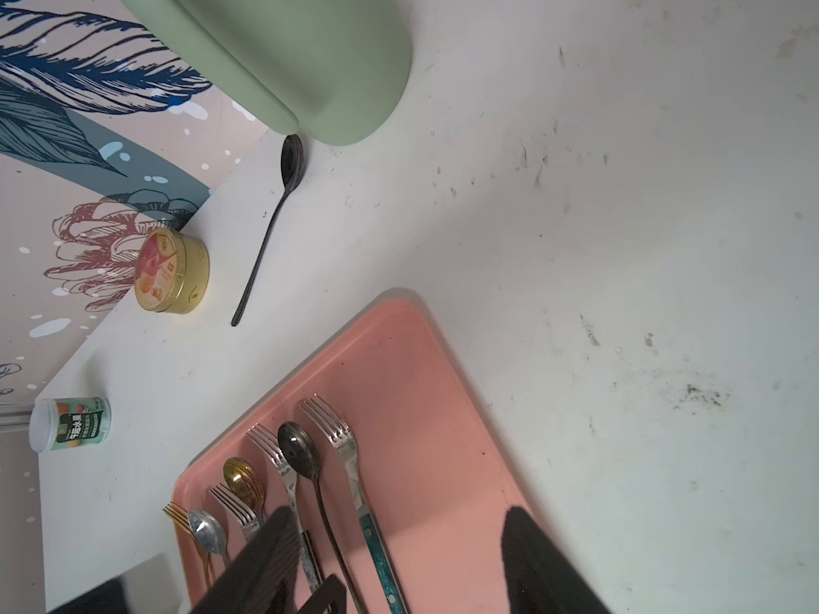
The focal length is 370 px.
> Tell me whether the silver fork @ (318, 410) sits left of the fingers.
Yes
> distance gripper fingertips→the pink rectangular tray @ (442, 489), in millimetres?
The pink rectangular tray @ (442, 489) is 204 millimetres away.
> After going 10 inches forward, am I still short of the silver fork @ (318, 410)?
No
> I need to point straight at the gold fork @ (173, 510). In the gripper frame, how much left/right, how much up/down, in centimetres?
Aligning the claw with the gold fork @ (173, 510) in gripper coordinates takes 26 centimetres to the left and 29 centimetres down.
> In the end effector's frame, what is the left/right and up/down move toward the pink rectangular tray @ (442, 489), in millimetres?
In the gripper frame, pointing the fingers straight at the pink rectangular tray @ (442, 489) calls for a shift of 33 millimetres to the right and 149 millimetres down.
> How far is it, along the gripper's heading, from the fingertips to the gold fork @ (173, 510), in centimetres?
Approximately 22 centimetres.
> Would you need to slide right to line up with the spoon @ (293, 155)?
No
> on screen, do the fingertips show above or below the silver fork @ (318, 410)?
The fingertips appear below the silver fork @ (318, 410) in the image.
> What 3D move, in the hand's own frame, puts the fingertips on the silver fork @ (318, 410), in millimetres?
In the end effector's own frame, reaching the silver fork @ (318, 410) takes a move of 78 millimetres to the left, 143 millimetres down and 214 millimetres forward.
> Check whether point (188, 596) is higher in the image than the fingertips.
No.
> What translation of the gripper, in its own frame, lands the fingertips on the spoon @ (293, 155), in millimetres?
In the tool frame, the offset from the fingertips to the spoon @ (293, 155) is 114 millimetres to the left, 57 millimetres up and 359 millimetres forward.
